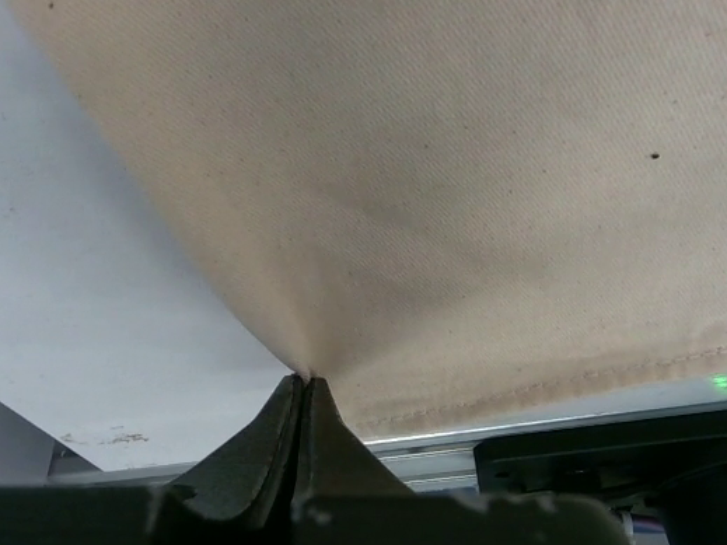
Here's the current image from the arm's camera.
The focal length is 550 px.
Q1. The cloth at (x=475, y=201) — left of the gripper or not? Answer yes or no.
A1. No

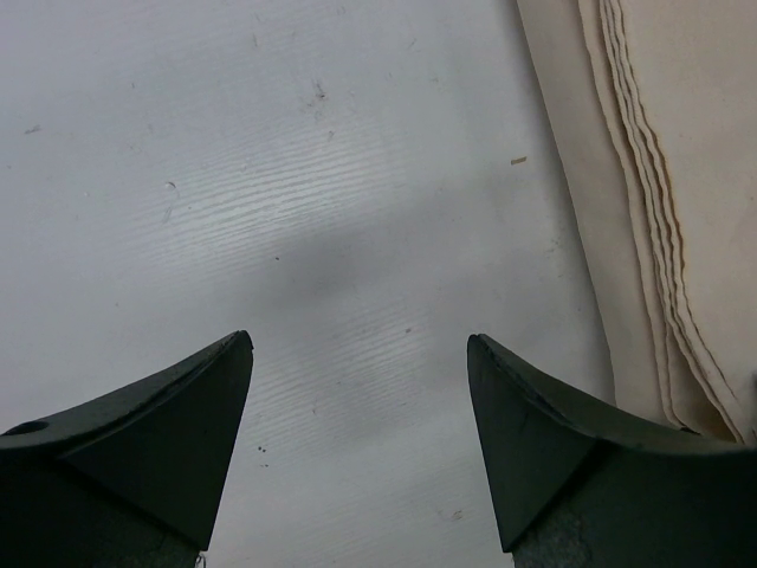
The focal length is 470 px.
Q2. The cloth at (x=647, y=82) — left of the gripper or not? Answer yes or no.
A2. No

